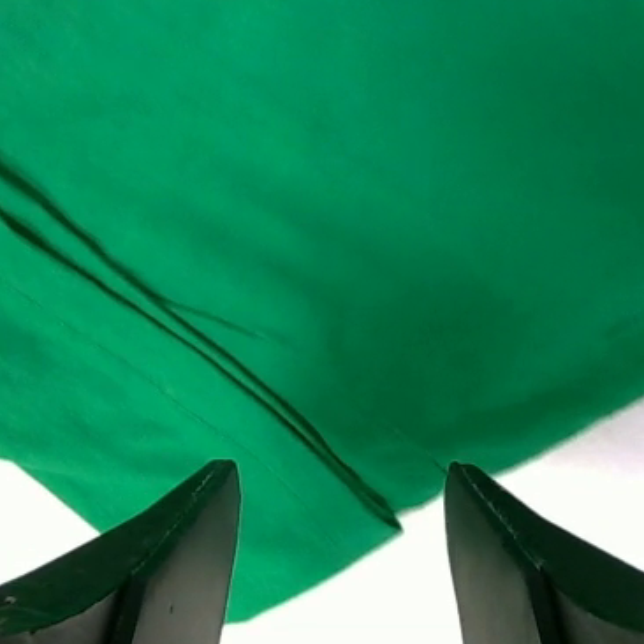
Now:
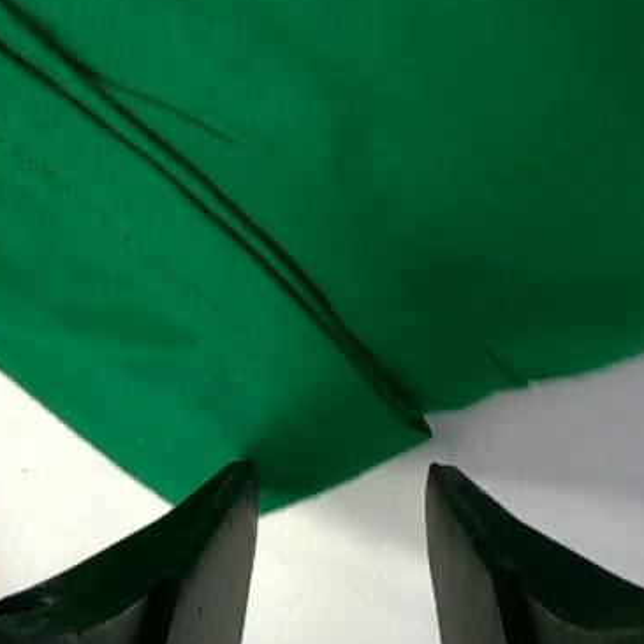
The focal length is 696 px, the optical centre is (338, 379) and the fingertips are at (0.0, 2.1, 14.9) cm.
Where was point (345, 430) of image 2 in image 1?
[336, 531]
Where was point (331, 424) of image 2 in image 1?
[326, 528]
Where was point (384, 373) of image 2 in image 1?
[364, 485]
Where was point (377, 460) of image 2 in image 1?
[360, 552]
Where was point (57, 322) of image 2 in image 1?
[118, 466]
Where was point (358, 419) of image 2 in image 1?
[344, 518]
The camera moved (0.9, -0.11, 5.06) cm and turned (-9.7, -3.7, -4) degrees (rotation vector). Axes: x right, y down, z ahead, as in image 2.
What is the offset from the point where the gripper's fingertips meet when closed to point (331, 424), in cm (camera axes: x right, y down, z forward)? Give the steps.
Match in image 1: (326, 528)
Lens distortion: small
Without the rotation = (326, 528) rotated by (9.7, 3.7, 4) degrees = (365, 408)
Disparity in x = 365 − 331 = 34 px
Pixels from centre = 365 − 338 = 27 px
Depth = (focal length × move right − pixels from centre × move ahead) ÷ disparity = (696 × 0.9 − 27 × 5.06) ÷ 34 = (626.4 − 136.62) ÷ 34 = 489.78 ÷ 34 = 14.4 cm
Right of the camera = (x − centre x) × depth ÷ focal length = (331 − 338) × 14.4 ÷ 696 = -0.1 cm
Down from the camera = (y − centre y) × depth ÷ focal length = (424 − 379) × 14.4 ÷ 696 = 0.9 cm
From the fingertips = (right, down, depth) − fingertips = (-0.1, 0.9, 14.4) − (0.0, 2.1, 14.9) = (-0.1, -1.2, -0.5) cm
Between the fingers? maybe
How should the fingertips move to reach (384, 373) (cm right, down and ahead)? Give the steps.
Match in image 1: (364, 485)
Lens distortion: small
Without the rotation = (364, 485) rotated by (9.7, 3.7, 4) degrees = (405, 370)
Disparity in x = 405 − 384 = 21 px
Pixels from centre = 405 − 338 = 67 px
Depth = (focal length × move right − pixels from centre × move ahead) ÷ disparity = (696 × 0.9 − 67 × 5.06) ÷ 21 = (626.4 − 339.02) ÷ 21 = 287.38 ÷ 21 = 13.7 cm
Right of the camera = (x − centre x) × depth ÷ focal length = (384 − 338) × 13.7 ÷ 696 = 0.9 cm
Down from the camera = (y − centre y) × depth ÷ focal length = (373 − 379) × 13.7 ÷ 696 = -0.1 cm
From the fingertips = (right, down, depth) − fingertips = (0.9, -0.1, 13.7) − (0.0, 2.1, 14.9) = (0.9, -2.2, -1.2) cm
Between the fingers? no
